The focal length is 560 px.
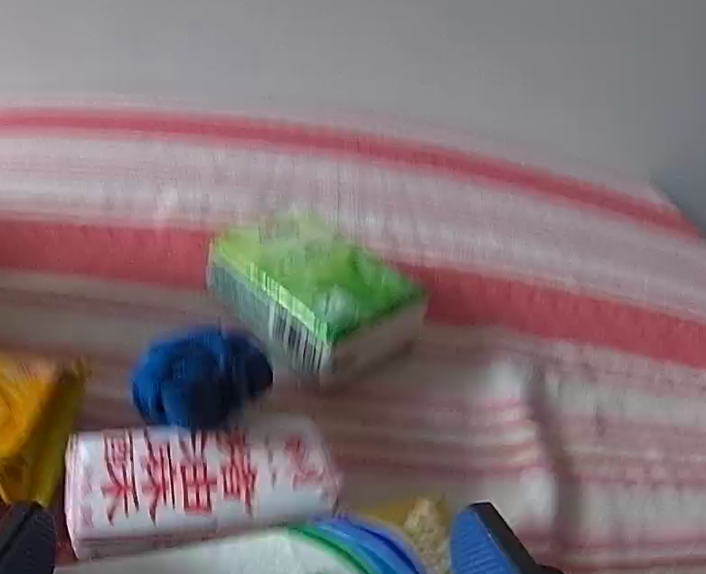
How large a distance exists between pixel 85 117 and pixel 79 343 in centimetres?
22.4

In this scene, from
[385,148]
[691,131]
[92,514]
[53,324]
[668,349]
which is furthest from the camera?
[691,131]

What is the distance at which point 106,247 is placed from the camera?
0.22 metres

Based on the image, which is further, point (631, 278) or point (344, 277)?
point (631, 278)

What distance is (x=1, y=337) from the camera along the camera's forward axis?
0.17 meters

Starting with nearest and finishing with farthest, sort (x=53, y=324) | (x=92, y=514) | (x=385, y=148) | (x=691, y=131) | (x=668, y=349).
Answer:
(x=92, y=514) < (x=53, y=324) < (x=668, y=349) < (x=385, y=148) < (x=691, y=131)

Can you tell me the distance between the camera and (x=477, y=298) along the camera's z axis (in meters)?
0.23

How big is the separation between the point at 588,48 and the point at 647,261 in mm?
181

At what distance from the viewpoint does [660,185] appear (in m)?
0.45

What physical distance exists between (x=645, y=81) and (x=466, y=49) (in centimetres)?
15.7

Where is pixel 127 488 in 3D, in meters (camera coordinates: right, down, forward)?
(-0.046, 0.041, 0.102)

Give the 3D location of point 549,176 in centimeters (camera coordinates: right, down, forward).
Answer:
(14.0, -8.0, 37.6)

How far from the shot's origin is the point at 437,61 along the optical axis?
1.265ft

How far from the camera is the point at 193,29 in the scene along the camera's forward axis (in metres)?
0.35

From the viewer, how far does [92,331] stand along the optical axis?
0.18 metres

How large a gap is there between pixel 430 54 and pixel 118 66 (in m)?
0.22

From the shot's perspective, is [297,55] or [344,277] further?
[297,55]

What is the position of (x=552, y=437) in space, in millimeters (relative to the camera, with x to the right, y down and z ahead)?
(68, 48, 175)

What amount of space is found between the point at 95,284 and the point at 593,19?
0.39 metres

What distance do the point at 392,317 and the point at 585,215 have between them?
222 mm

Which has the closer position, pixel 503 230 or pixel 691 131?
pixel 503 230

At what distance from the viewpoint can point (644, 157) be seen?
0.44 m

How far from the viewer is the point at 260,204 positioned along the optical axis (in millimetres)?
265
